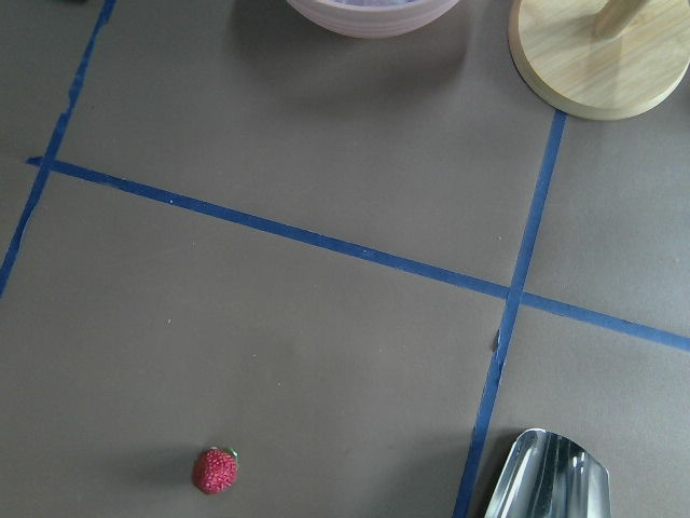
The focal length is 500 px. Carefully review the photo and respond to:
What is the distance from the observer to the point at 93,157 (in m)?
0.417

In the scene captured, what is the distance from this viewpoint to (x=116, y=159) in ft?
1.364

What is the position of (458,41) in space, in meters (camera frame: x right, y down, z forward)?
(0.095, -0.182, 0.420)

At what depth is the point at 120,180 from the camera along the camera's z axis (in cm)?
41.3

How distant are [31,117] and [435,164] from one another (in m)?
0.343

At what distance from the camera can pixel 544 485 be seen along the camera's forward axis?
356 millimetres

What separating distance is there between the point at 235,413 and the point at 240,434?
0.016m

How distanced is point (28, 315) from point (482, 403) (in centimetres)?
36.5

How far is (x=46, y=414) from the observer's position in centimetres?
38.9

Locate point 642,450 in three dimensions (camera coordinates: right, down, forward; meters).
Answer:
(0.221, 0.144, 0.372)

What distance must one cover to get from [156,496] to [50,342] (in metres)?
0.148

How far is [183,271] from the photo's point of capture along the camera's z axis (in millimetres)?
401

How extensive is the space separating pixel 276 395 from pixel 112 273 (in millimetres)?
165

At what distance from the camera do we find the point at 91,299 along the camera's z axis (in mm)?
400

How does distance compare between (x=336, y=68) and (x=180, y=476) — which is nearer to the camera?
(x=180, y=476)

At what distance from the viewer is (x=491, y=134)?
0.408 m

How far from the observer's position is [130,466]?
0.381 meters

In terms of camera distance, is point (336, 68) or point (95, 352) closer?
point (95, 352)

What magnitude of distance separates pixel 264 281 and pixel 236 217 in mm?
57

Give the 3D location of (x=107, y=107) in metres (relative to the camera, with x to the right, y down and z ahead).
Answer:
(-0.203, -0.127, 0.422)
